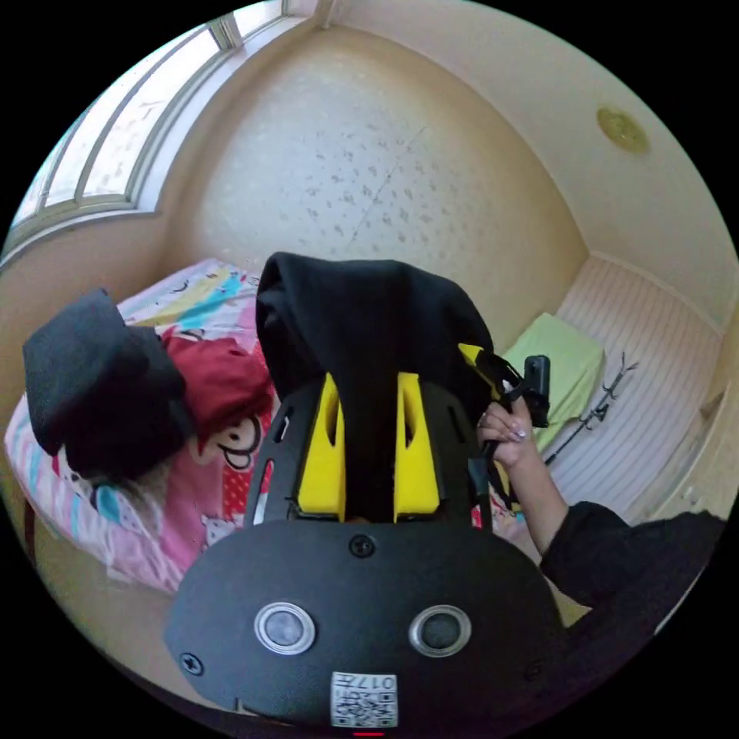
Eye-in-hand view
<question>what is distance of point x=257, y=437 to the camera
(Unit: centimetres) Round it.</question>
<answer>about 41 centimetres</answer>
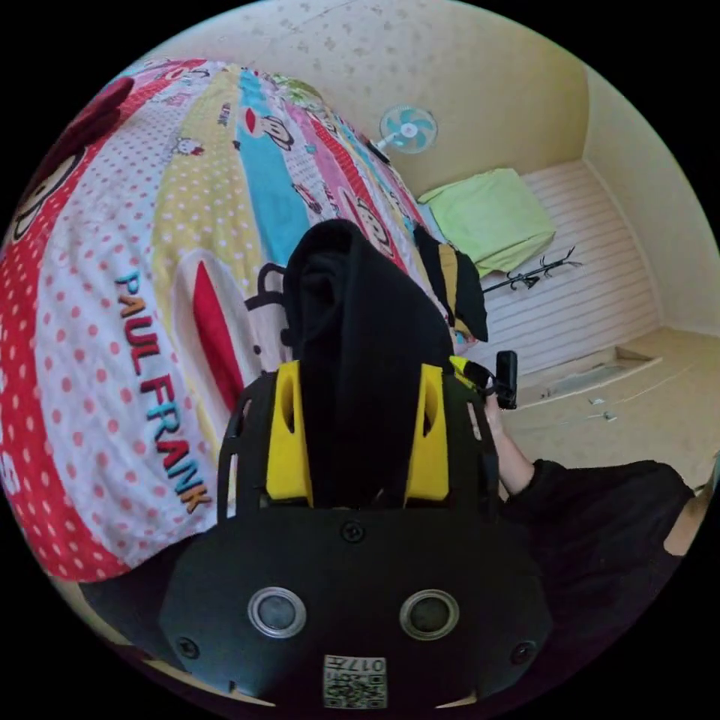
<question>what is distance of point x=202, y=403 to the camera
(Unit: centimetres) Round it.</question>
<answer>about 10 centimetres</answer>
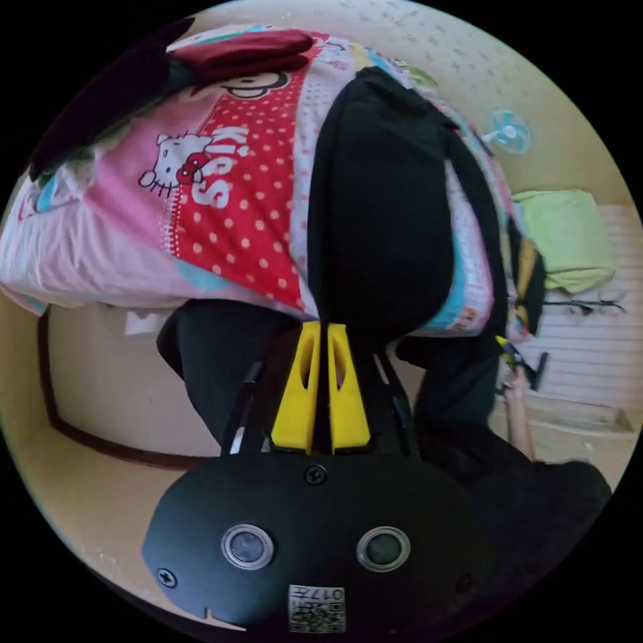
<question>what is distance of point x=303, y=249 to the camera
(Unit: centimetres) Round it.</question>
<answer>about 14 centimetres</answer>
